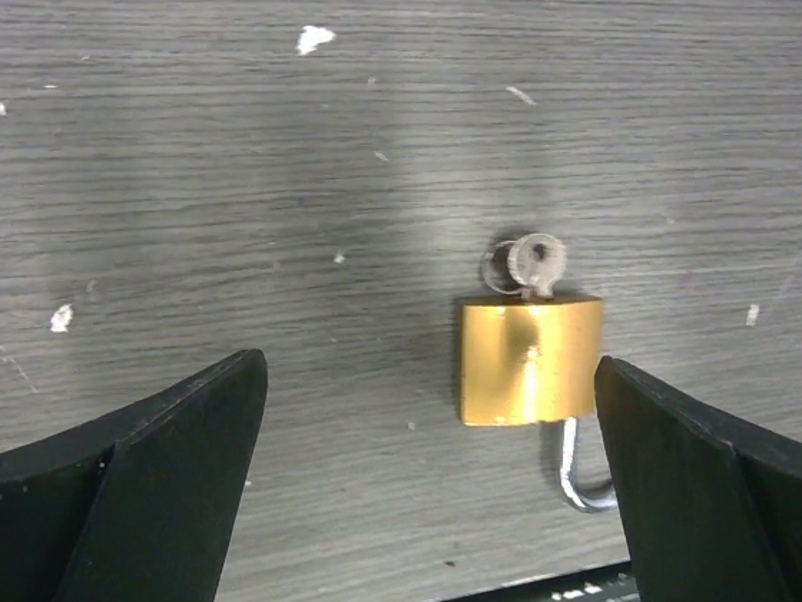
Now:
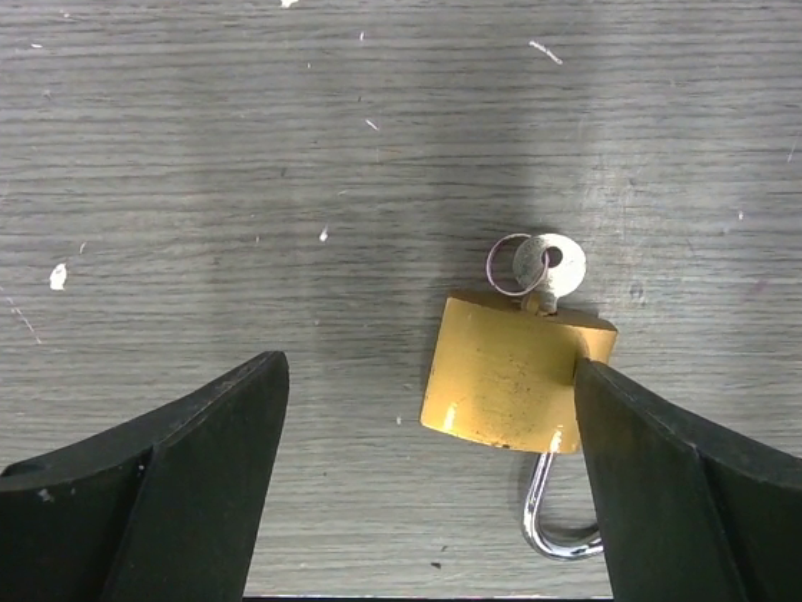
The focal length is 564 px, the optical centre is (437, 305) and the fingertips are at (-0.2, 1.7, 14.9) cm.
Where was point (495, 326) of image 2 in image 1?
[508, 319]
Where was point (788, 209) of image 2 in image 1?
[701, 214]
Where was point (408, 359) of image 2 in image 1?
[418, 366]
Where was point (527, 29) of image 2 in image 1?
[506, 77]
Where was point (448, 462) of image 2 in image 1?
[458, 459]
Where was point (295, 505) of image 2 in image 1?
[313, 527]
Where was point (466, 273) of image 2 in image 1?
[465, 282]
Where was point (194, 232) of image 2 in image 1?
[211, 263]
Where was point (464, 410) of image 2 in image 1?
[496, 398]
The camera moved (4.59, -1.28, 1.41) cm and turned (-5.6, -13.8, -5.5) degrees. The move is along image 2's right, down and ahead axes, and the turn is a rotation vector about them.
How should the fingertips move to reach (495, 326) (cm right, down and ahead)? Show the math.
Same point in image 1: (508, 319)
Lens distortion: small
With the camera's turn undone = (508, 319) rotated by (5.6, 13.8, 5.5) degrees = (654, 277)
Parallax in x = 654 - 495 = 159 px
Pixels from centre = 654 - 437 = 217 px
Depth = (focal length × move right - pixels from centre × move ahead) / parallax = (564 × 4.59 - 217 × 1.41) / 159 = (2588.76 - 305.97) / 159 = 2282.79 / 159 = 14.4 cm
Right of the camera = (x - centre x) × depth / focal length = (495 - 437) × 14.4 / 564 = 1.5 cm
Down from the camera = (y - centre y) × depth / focal length = (326 - 305) × 14.4 / 564 = 0.5 cm
From the fingertips = (right, down, depth) - fingertips = (1.5, 0.5, 14.4) - (-0.2, 1.7, 14.9) = (1.7, -1.2, -0.5) cm
Between the fingers? maybe
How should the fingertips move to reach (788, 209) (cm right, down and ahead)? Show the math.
Same point in image 1: (701, 214)
Lens distortion: small
With the camera's turn undone = (701, 214) rotated by (5.6, 13.8, 5.5) degrees = (913, 174)
Parallax in x = 913 - 788 = 125 px
Pixels from centre = 913 - 437 = 476 px
Depth = (focal length × move right - pixels from centre × move ahead) / parallax = (564 × 4.59 - 476 × 1.41) / 125 = (2588.76 - 671.16) / 125 = 1917.6 / 125 = 15.3 cm
Right of the camera = (x - centre x) × depth / focal length = (788 - 437) × 15.3 / 564 = 9.5 cm
Down from the camera = (y - centre y) × depth / focal length = (209 - 305) × 15.3 / 564 = -2.6 cm
From the fingertips = (right, down, depth) - fingertips = (9.5, -2.6, 15.3) - (-0.2, 1.7, 14.9) = (9.7, -4.3, 0.4) cm
Between the fingers? no
